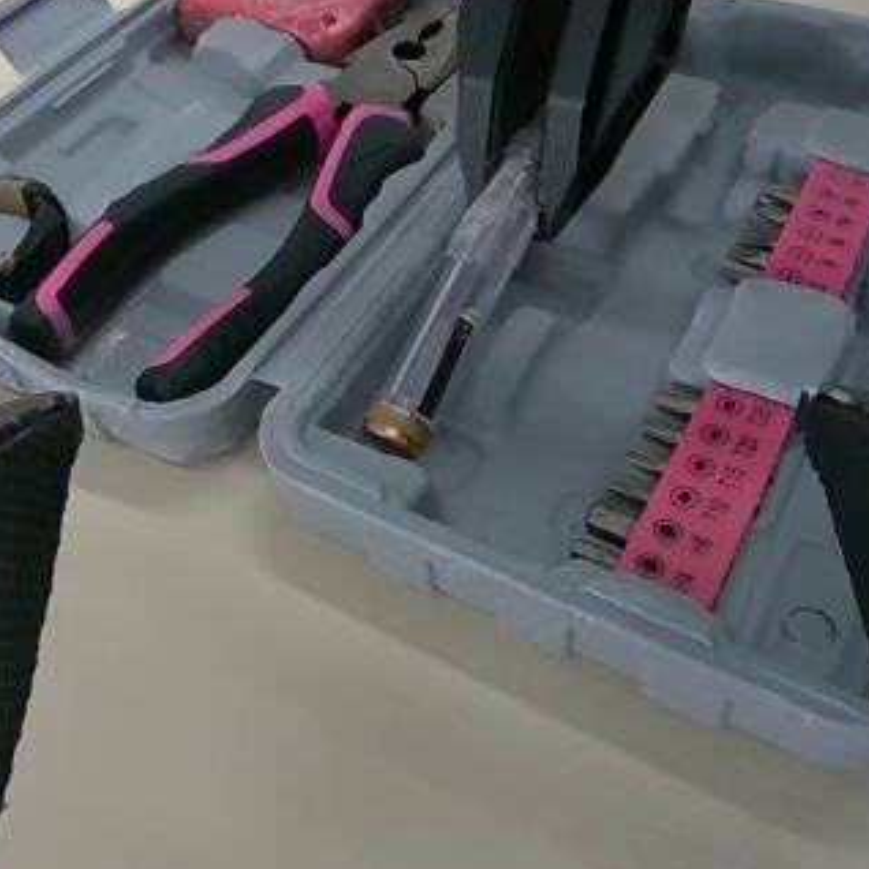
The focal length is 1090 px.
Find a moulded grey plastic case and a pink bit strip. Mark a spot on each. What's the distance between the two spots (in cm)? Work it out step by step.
Moulded grey plastic case: pixel (616, 310), depth ≈ 22.8 cm
Pink bit strip: pixel (821, 241), depth ≈ 21.9 cm
Gap in the image plane ≈ 4.2 cm
Depth gap = 22.8 − 21.9 = 0.9 cm
Straight-line distance = √(gap in the image plane² + depth gap²) = √(4.2² + 0.9²) = 4.3 cm
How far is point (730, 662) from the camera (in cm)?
15.5
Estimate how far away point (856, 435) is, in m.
0.09
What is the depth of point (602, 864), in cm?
15.8
